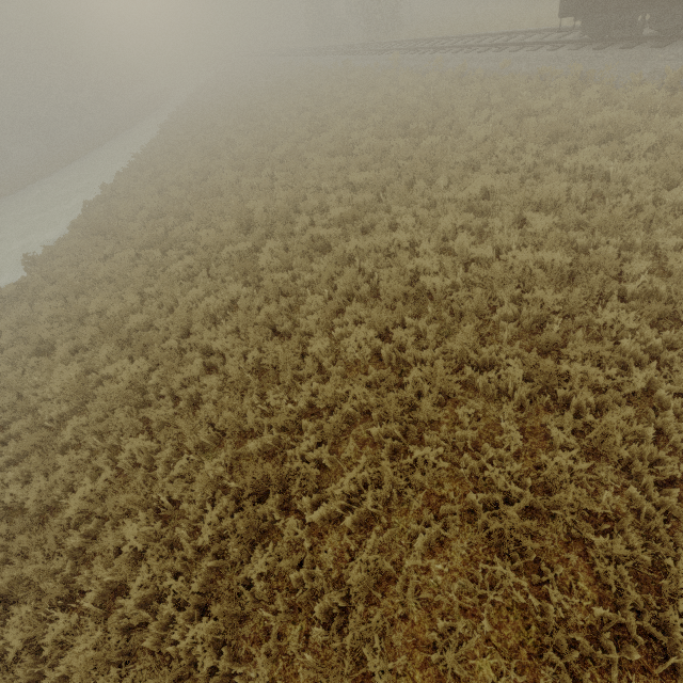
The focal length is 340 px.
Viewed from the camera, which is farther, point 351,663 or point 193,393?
point 193,393

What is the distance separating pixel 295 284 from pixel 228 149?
15.0 meters

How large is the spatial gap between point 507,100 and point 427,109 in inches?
115

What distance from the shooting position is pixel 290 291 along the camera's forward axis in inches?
348

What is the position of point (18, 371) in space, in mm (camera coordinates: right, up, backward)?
(-8848, -834, -9359)

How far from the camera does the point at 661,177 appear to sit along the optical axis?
736cm

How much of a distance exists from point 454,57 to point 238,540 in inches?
897

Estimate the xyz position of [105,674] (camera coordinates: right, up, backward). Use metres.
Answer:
(-2.82, -3.97, -4.07)

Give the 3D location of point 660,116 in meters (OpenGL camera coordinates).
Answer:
(8.19, 5.78, -8.78)

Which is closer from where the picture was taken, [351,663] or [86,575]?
[351,663]

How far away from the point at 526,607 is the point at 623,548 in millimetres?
1191

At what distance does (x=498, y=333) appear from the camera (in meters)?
6.14

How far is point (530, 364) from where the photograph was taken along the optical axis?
17.0 feet

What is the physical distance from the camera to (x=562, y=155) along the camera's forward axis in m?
9.05

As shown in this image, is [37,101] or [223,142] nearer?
[223,142]

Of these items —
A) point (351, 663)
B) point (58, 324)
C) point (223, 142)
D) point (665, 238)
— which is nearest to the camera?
point (351, 663)

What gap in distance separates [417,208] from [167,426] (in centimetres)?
785

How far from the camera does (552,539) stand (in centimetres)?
377

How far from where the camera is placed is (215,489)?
557cm

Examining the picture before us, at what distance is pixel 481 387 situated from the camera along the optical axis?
5367mm

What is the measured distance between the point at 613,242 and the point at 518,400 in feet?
13.2

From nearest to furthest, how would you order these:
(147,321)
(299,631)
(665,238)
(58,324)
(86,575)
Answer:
(299,631)
(86,575)
(665,238)
(147,321)
(58,324)
